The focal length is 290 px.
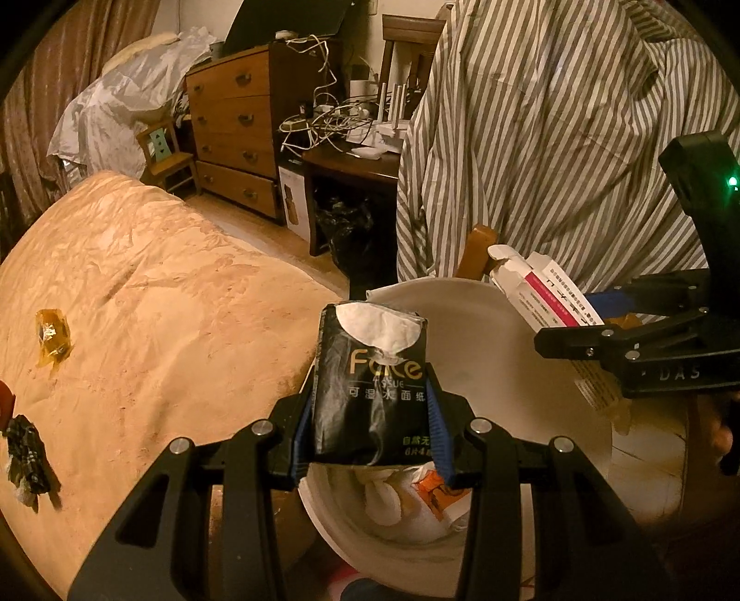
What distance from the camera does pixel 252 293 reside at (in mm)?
256

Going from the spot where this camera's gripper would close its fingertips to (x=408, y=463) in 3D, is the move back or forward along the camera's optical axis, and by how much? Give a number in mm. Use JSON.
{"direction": "back", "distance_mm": 44}

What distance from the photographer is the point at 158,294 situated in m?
0.247

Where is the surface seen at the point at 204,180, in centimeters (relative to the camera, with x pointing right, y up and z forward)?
(-102.3, 74.5, 136.4)

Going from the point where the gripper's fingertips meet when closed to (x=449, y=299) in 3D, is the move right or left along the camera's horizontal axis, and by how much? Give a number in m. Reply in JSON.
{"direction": "right", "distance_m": 0.071}

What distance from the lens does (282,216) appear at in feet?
3.926

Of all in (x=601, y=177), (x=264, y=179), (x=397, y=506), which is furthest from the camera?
(x=264, y=179)

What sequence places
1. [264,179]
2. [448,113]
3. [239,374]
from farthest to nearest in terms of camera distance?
[264,179] → [448,113] → [239,374]

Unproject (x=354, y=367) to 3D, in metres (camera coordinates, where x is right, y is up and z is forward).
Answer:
(-0.007, -0.021, 0.096)

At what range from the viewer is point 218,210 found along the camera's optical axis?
1330 millimetres

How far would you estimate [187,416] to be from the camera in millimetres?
175

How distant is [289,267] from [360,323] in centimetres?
22.5

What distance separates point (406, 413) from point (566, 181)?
2.017 feet

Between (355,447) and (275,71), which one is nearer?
(355,447)

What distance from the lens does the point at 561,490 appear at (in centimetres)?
4.7

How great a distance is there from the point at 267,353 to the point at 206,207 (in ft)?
5.109

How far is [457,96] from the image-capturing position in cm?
45.1

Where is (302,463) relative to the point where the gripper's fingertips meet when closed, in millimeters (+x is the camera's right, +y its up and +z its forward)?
(-21, -12, -58)

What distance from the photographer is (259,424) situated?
0.074 meters

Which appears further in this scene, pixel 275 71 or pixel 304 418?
pixel 275 71

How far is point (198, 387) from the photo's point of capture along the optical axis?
0.628 ft

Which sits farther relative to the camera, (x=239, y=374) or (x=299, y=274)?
(x=299, y=274)

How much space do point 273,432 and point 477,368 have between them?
280 millimetres

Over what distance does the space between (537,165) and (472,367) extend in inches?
17.75

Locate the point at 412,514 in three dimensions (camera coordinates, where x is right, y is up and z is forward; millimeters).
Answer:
(43, -237, 254)

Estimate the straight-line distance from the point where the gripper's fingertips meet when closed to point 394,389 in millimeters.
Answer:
37

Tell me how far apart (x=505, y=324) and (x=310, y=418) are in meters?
0.232
